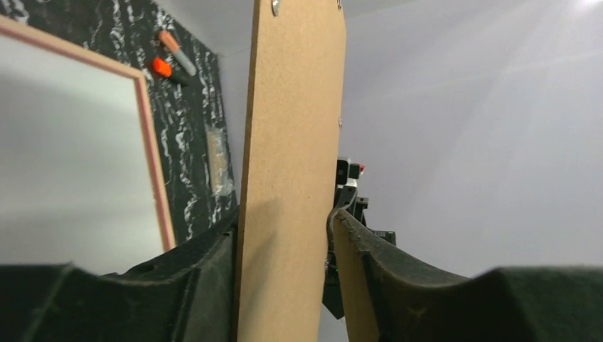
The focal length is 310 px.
How far ahead along the tool axis is the brown backing board @ (298, 38) from the TCP in centimeters? Just the number.
7.4
Could you work out how far sideways the hand must move to line up with the brown backing board @ (298, 38) in centimeters? Just the number. Positive means right.
+0.3
